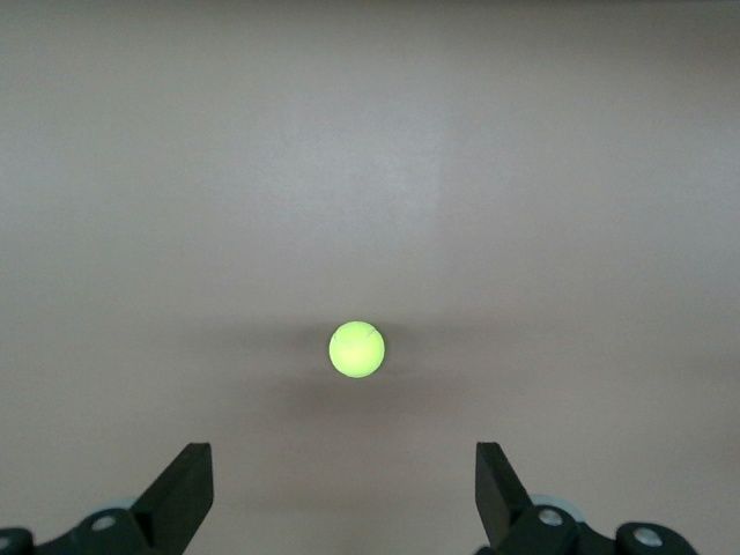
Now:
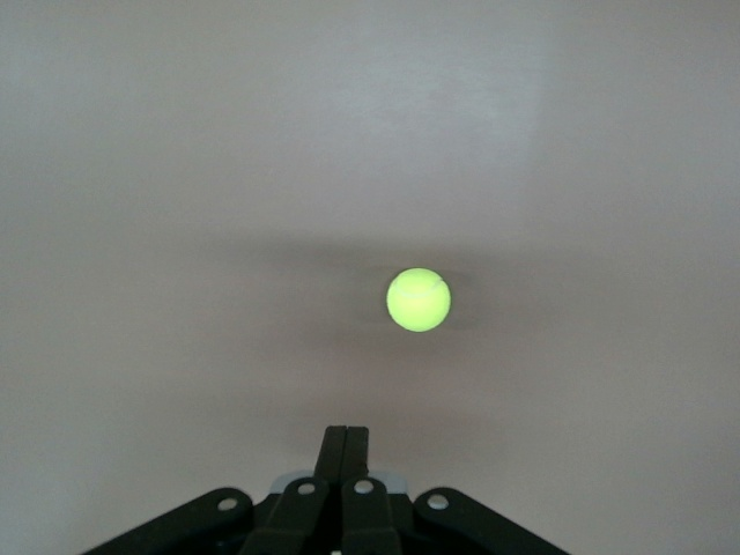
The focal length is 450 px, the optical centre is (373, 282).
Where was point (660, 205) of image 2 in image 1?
[550, 252]
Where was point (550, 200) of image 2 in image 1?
[461, 255]
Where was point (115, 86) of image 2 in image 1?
[79, 184]
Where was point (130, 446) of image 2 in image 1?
hidden
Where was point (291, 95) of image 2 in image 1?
[235, 183]
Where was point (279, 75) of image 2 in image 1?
[223, 168]
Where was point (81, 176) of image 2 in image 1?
[46, 263]
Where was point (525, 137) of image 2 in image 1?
[433, 205]
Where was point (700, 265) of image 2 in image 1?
[590, 299]
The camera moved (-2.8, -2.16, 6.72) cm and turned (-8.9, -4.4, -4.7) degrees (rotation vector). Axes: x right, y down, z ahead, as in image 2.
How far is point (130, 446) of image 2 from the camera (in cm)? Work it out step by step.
In image 1: hidden, so can't triangulate
Depth ≈ 56.4 cm
